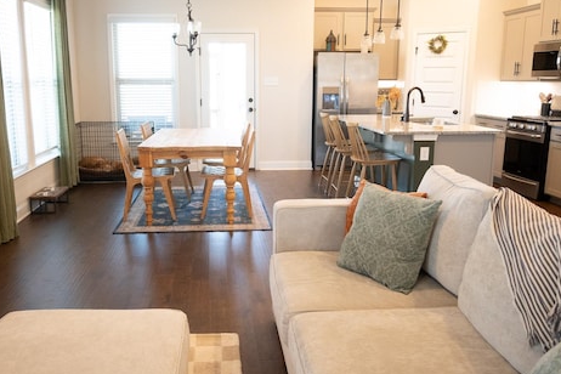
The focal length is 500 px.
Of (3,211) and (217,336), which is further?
(3,211)

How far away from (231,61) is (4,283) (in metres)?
4.71

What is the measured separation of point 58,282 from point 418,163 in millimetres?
3159

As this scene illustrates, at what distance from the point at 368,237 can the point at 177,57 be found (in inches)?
212

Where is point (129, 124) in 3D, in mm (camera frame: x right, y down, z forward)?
(-2156, -891, 6929)

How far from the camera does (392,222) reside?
7.40 feet

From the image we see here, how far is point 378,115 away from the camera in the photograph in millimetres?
6412

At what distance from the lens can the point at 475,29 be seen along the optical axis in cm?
679

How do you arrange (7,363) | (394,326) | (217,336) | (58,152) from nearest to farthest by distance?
(7,363) < (394,326) < (217,336) < (58,152)

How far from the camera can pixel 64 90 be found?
580cm

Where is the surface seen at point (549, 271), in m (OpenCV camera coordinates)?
(0.79, 0.25, 1.52)

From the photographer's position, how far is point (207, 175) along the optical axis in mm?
4775

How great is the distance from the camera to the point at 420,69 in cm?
742

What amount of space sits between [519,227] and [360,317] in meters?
0.64

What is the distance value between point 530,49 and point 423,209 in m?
5.18

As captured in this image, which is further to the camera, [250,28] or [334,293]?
[250,28]

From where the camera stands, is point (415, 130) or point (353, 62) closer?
point (415, 130)

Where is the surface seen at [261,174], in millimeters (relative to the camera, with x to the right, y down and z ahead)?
(-277, -186, 7155)

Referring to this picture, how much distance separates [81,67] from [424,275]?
5.97 m

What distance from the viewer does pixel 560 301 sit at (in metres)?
1.43

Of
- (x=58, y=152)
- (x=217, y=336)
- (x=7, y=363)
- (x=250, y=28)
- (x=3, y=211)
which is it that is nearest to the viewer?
(x=7, y=363)

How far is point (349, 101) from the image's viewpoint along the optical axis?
23.9 ft

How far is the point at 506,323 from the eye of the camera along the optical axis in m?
1.67
